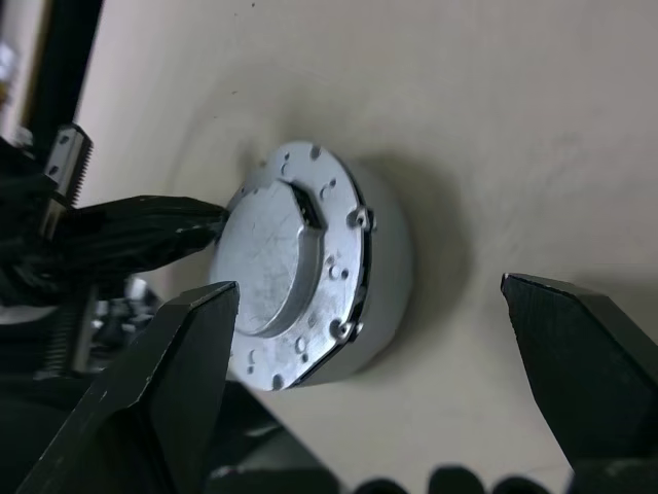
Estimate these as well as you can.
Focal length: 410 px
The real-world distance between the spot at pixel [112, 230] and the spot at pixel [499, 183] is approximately 15.5 cm.
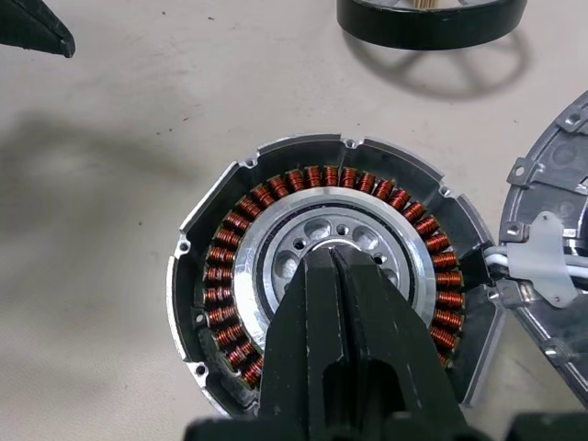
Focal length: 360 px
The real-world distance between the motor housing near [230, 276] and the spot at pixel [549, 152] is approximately 9.7 cm.
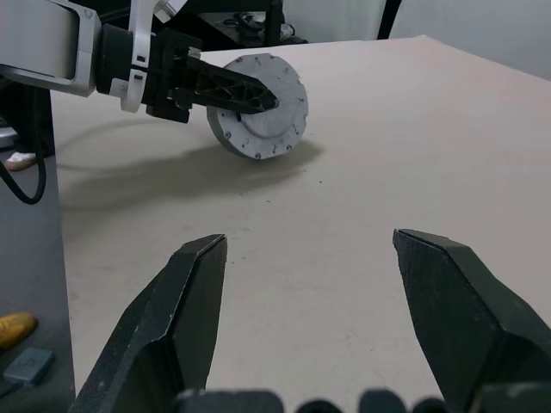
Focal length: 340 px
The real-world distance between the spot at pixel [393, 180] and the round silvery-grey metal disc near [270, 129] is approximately 11.8 cm.
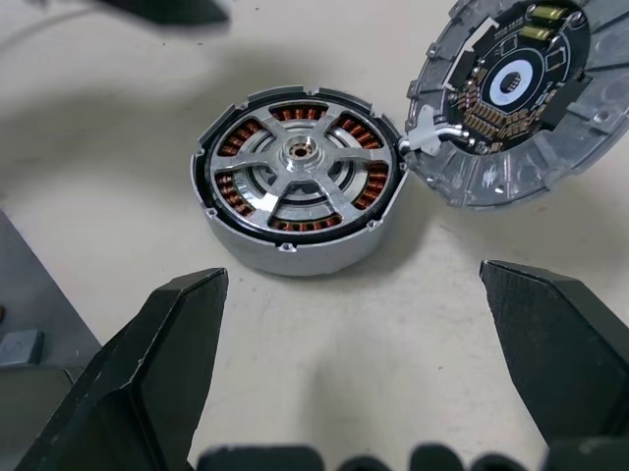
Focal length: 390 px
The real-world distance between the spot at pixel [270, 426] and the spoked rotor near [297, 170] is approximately 10.0 cm.
